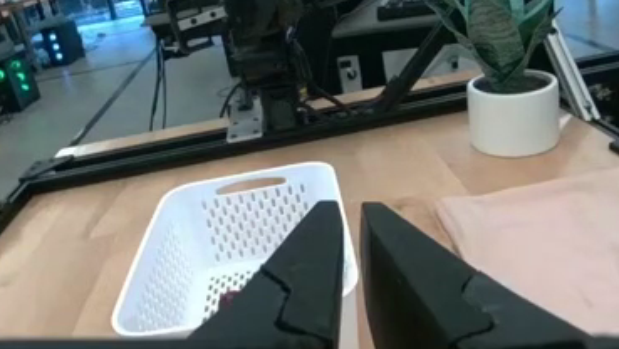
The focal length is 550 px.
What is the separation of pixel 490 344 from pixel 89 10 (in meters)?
5.200

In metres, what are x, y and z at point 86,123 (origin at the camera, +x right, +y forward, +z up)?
(-1.598, 3.846, 0.369)

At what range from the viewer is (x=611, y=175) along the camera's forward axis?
0.523 metres

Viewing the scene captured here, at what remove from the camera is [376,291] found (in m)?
0.093

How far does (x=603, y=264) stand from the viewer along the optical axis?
416 millimetres

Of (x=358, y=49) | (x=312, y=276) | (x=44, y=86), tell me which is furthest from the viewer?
(x=44, y=86)

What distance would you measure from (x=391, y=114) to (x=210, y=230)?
35.4 centimetres

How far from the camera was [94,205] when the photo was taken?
690mm

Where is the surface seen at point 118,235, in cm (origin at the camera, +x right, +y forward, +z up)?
(-21.2, 60.5, -6.7)

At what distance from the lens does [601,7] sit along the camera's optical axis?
3.729 metres

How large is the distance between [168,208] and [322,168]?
5.29 inches

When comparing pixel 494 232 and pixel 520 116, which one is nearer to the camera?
pixel 494 232

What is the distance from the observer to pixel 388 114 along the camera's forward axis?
0.753m

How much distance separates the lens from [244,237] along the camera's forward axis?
500mm

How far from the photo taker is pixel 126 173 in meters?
0.756

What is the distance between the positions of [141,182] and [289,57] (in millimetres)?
259

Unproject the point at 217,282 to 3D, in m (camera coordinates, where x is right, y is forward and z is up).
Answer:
(-0.081, 0.485, -0.094)

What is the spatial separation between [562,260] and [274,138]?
420 mm

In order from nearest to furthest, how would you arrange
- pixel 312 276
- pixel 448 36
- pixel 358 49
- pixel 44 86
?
pixel 312 276 → pixel 448 36 → pixel 358 49 → pixel 44 86

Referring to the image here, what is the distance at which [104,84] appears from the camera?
4.605 metres

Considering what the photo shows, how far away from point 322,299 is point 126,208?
2.086ft

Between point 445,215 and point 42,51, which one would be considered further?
point 42,51

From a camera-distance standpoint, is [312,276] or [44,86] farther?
[44,86]
